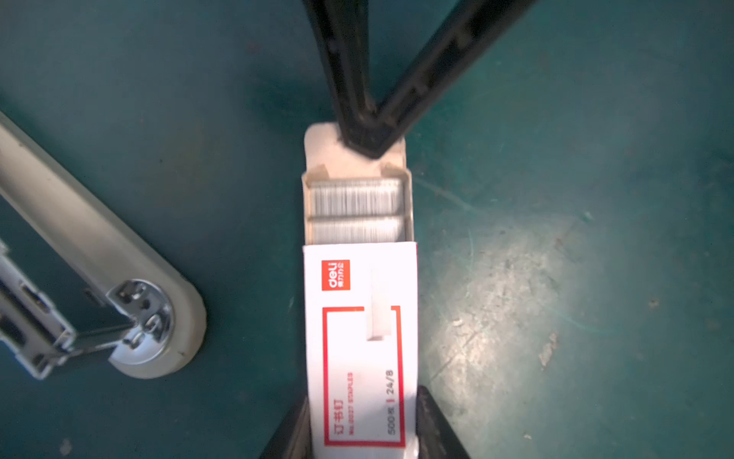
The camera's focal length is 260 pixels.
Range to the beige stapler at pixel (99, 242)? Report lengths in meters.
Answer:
0.10 m
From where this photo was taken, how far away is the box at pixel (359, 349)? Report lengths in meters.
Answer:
0.08 m
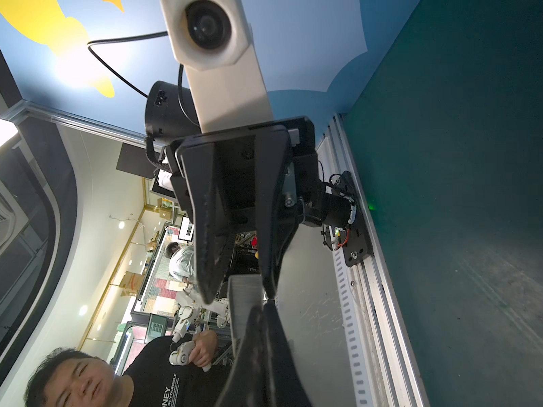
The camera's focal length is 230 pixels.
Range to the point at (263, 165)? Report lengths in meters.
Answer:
0.13 m
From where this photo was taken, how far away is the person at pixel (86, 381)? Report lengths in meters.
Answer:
0.68 m
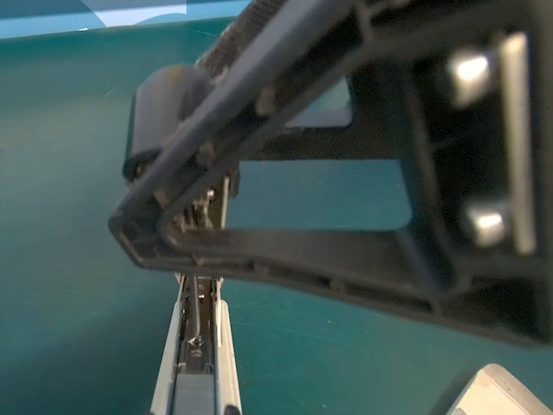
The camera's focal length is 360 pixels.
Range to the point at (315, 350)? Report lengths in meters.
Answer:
0.22 m
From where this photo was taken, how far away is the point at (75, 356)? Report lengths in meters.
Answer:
0.17 m
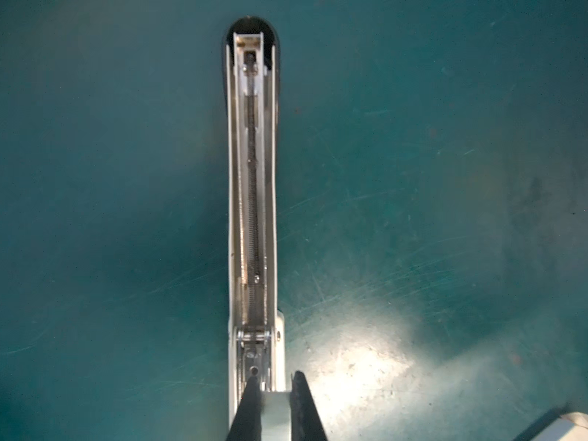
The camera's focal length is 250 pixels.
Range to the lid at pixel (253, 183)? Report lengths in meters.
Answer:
0.13 m
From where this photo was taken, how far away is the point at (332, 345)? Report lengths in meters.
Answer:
0.15 m
